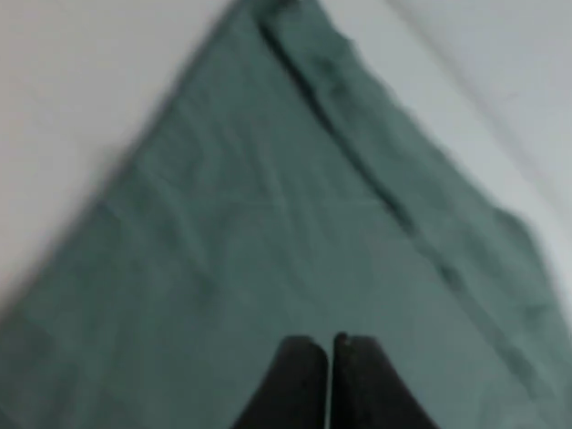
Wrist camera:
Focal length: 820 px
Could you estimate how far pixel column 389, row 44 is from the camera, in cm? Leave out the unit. 73.5
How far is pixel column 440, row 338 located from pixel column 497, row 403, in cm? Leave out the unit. 6.7
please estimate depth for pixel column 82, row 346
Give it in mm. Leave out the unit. 294
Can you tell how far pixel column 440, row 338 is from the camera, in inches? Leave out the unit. 20.7
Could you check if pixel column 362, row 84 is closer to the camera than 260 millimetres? No.
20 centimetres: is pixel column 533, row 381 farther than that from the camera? Yes.
